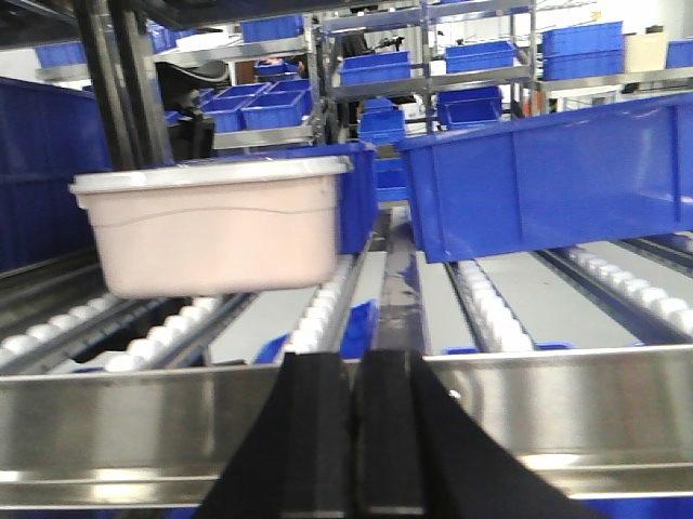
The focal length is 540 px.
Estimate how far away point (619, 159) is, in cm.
65.2
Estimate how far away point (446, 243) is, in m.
0.698
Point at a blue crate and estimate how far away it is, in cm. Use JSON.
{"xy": [552, 184], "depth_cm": 66.7}
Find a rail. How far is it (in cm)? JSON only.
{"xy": [131, 423], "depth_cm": 35.5}
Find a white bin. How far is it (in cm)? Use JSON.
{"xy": [218, 222], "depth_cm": 57.7}
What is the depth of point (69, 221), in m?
1.009
